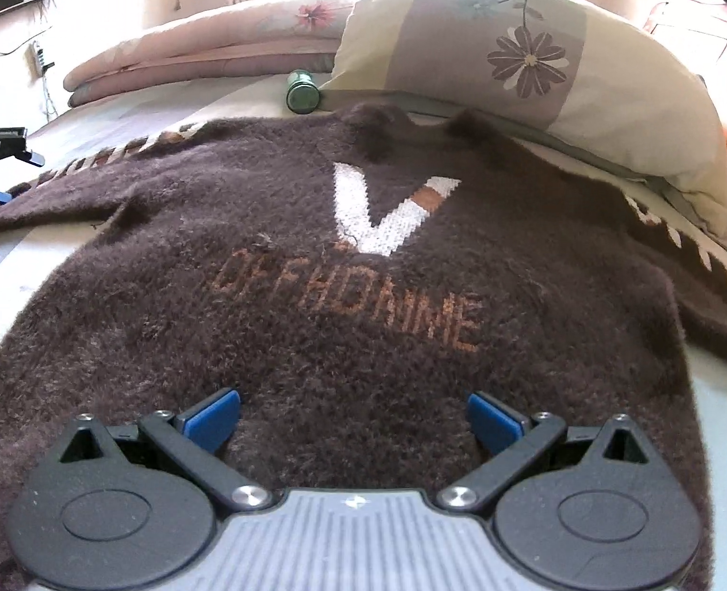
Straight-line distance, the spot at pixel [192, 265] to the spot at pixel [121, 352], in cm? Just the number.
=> 6.6
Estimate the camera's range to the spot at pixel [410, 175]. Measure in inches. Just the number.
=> 10.8
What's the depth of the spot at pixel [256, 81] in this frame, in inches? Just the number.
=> 24.4
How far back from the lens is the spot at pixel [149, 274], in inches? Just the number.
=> 7.1
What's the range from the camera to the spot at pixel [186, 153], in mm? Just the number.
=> 306
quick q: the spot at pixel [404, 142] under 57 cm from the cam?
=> yes
